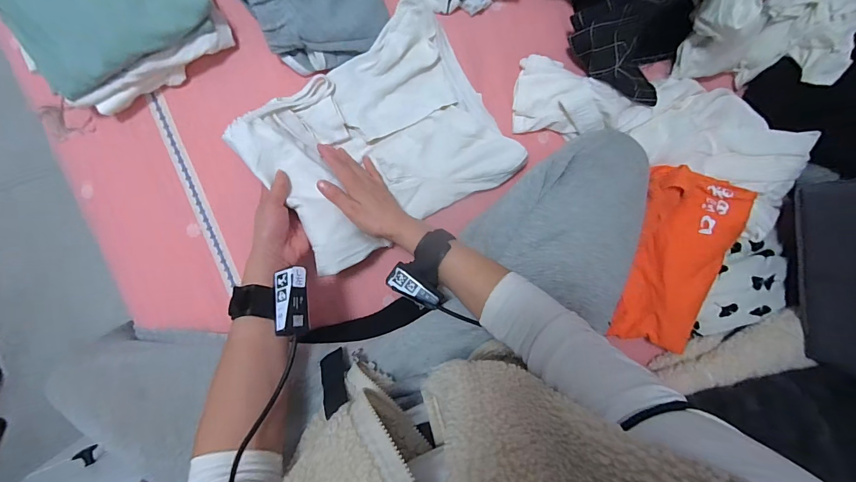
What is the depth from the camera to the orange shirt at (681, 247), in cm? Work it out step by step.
Edges: (705, 175), (659, 347)
Physical size parallel to the image plane ≈ 25.3 cm
Apparent size = √((705 - 659)² + (347 - 175)²) = 178 px
Focal length ≈ 380 px
Depth = focal length × physical size / apparent size = 380 × 25.3 / 178 = 54.0 cm
